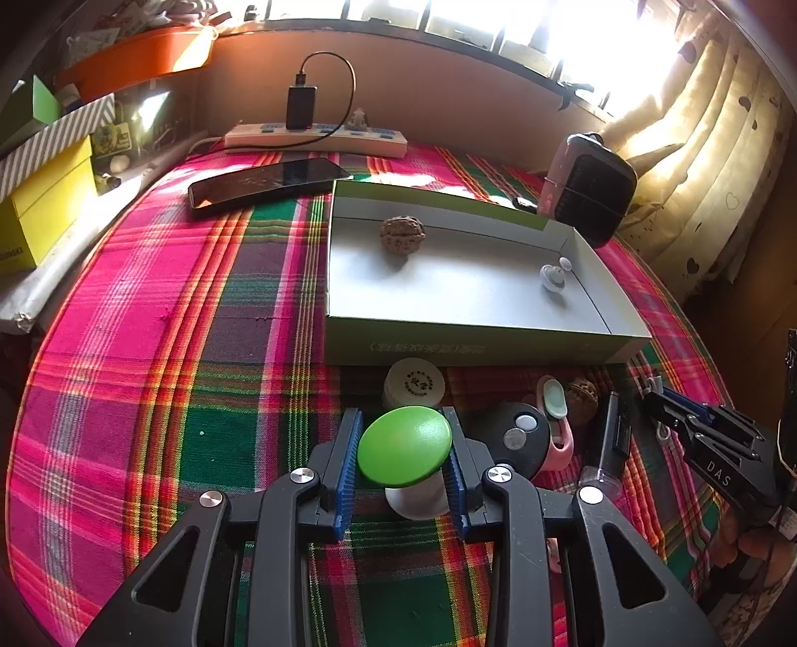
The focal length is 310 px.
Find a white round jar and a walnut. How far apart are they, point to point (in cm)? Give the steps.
White round jar: pixel (414, 384), depth ≈ 13.4 cm
Walnut: pixel (402, 235), depth ≈ 20.2 cm
Offset in the image plane ≈ 9.1 cm
Depth offset = 20.2 - 13.4 = 6.8 cm
Total distance = √(offset in the image plane² + depth offset²) = √(9.1² + 6.8²) = 11.4 cm
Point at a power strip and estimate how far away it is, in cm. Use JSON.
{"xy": [319, 136], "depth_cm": 33.0}
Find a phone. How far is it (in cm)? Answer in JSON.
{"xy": [269, 181], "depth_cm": 24.2}
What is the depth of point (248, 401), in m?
0.130
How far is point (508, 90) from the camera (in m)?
0.403
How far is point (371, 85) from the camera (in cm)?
39.7
